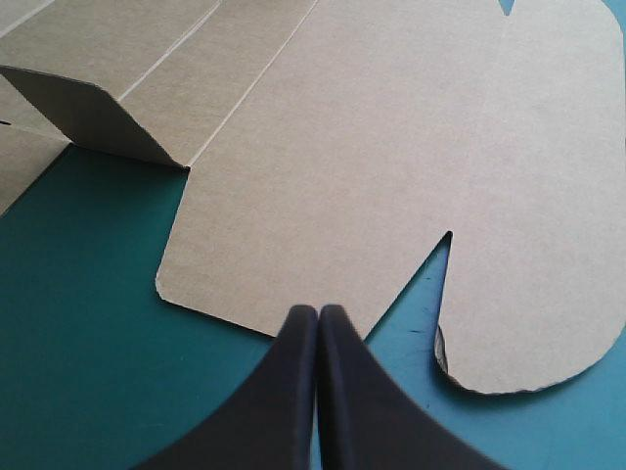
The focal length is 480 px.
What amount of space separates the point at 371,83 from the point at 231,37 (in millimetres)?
137

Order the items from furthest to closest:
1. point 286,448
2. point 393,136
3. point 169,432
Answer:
point 393,136 → point 169,432 → point 286,448

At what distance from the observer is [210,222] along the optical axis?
0.954 ft

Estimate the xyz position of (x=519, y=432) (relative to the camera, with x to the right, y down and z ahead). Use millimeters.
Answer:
(91, 96, 213)

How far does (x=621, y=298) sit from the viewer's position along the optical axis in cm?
24.2

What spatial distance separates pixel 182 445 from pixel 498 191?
0.26 metres

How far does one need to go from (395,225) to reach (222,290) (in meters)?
0.10

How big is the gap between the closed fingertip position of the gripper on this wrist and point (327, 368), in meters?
0.03

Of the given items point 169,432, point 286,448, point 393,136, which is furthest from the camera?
point 393,136

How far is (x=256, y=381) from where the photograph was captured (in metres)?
0.08

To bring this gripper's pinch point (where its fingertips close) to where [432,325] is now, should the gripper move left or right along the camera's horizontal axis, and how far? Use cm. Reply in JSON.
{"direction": "right", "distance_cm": 6.0}

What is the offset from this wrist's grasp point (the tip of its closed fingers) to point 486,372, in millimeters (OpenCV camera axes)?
(79, 42, 102)

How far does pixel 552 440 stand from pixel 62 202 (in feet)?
1.00

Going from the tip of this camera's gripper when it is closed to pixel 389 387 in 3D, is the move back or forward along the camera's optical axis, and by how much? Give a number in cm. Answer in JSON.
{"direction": "back", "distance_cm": 4.0}

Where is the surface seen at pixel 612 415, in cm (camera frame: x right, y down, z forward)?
(13.4, 9.1, 21.7)

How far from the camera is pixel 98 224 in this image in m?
0.30

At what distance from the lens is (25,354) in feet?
0.82

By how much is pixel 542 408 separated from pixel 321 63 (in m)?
0.28

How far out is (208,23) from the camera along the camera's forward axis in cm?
43.3

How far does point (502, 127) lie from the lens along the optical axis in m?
0.32

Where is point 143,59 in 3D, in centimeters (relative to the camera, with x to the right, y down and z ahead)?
(-14.0, -12.7, 40.3)

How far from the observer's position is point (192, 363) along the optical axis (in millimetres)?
243

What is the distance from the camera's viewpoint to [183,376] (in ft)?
0.79

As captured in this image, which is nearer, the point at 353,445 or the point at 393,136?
the point at 353,445

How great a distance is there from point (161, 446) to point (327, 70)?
278 millimetres

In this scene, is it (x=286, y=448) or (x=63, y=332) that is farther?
(x=63, y=332)

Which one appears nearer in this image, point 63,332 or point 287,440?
point 287,440
